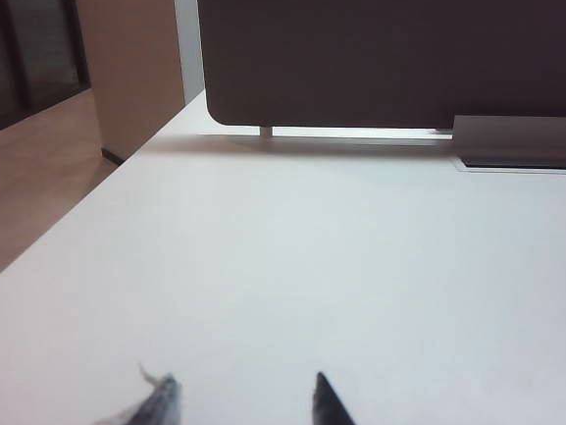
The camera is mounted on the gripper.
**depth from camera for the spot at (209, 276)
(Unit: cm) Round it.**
42

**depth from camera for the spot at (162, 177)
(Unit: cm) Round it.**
65

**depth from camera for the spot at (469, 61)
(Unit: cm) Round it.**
69

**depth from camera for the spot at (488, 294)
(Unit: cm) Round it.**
39

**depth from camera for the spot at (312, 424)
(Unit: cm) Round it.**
28

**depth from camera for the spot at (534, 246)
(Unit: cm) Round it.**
46

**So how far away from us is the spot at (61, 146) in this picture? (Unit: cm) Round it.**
285

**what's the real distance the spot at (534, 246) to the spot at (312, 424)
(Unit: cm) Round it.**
32

